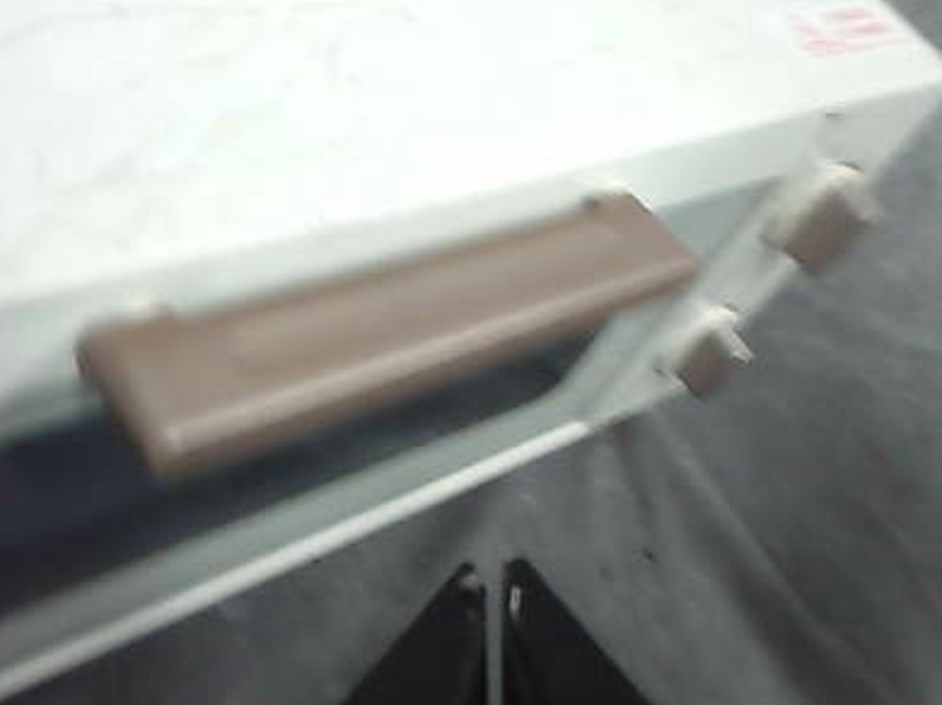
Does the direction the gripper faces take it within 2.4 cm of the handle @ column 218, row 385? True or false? False.
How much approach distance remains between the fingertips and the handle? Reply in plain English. The handle lies ahead of the gripper tips, along the gripper axis, by 5.2 cm.
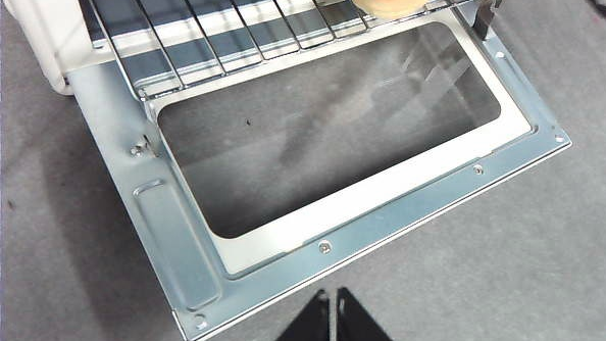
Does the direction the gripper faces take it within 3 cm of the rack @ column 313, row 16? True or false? False.
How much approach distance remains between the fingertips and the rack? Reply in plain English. The rack lies ahead of the gripper tips, along the gripper axis, by 22.8 cm.
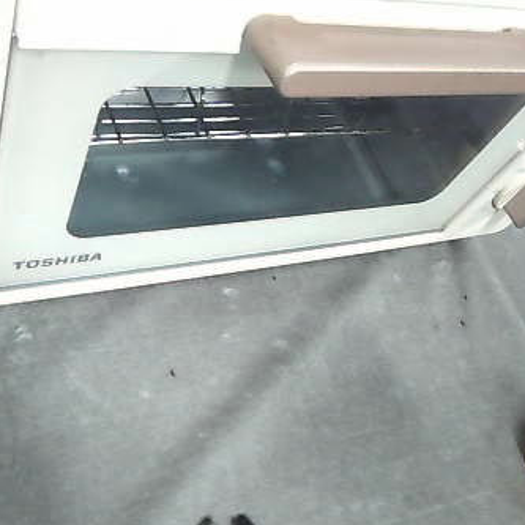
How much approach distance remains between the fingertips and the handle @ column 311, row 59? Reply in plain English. The handle lies ahead of the gripper tips, along the gripper axis, by 12.9 cm.
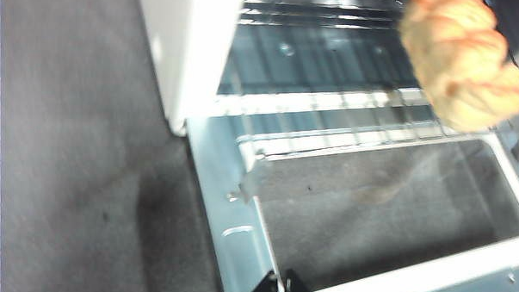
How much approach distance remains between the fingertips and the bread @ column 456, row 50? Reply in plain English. The bread @ column 456, row 50 lies ahead of the gripper tips, along the gripper axis, by 14.5 cm.
